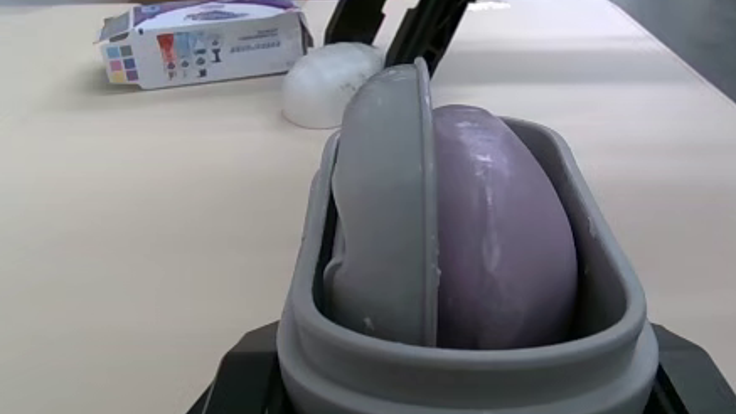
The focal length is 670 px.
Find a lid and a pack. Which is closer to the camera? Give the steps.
Lid: at (330, 78), depth ~ 33.2 cm
Pack: at (194, 37), depth ~ 37.8 cm
Comparison: 33.2 < 37.8
Closer to the camera: lid
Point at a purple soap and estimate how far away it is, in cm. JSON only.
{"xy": [497, 221], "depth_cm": 7.1}
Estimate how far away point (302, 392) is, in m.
0.067
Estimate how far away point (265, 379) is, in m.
0.070
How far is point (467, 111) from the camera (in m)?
0.081
